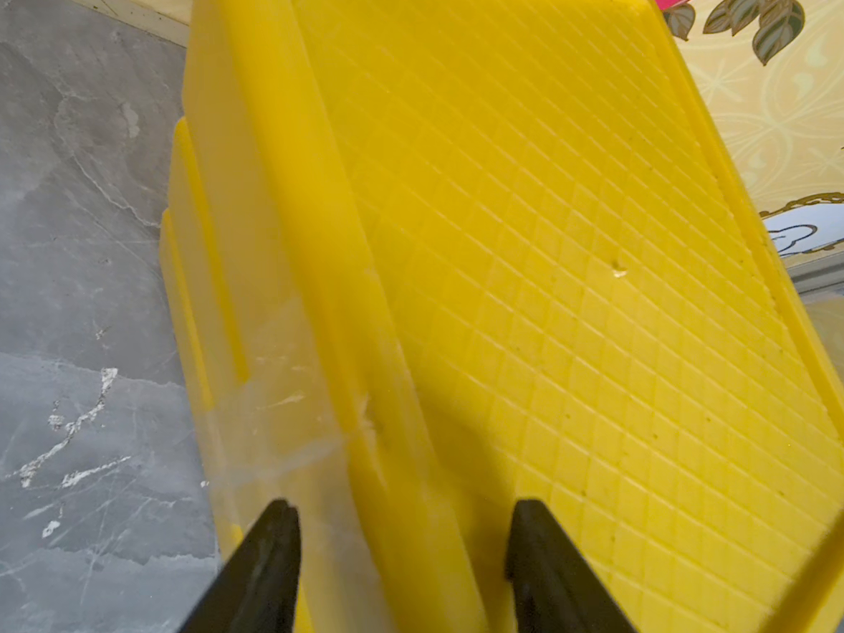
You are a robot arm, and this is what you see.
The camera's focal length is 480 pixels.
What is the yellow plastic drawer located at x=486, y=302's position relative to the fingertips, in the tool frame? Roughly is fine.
Right: 21 mm, up: 27 mm, forward: 36 mm.
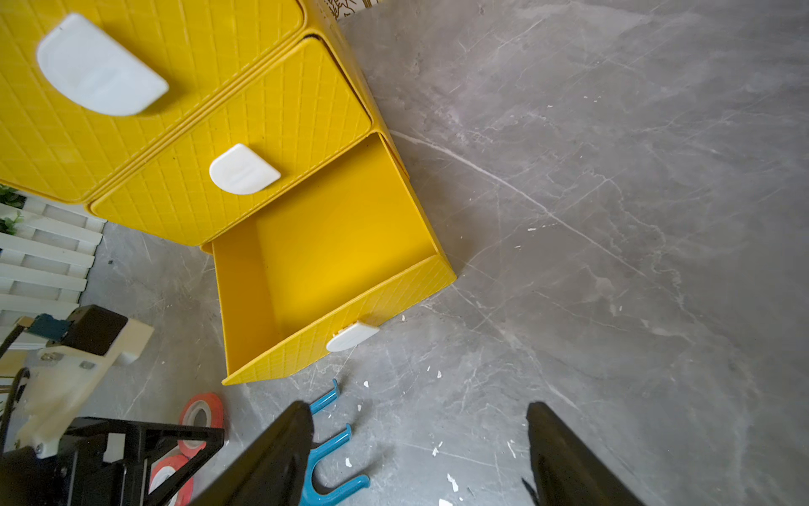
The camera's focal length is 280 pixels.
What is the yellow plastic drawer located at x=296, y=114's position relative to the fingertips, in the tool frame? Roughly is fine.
Left: 79 mm, up: 82 mm, forward: 143 mm.
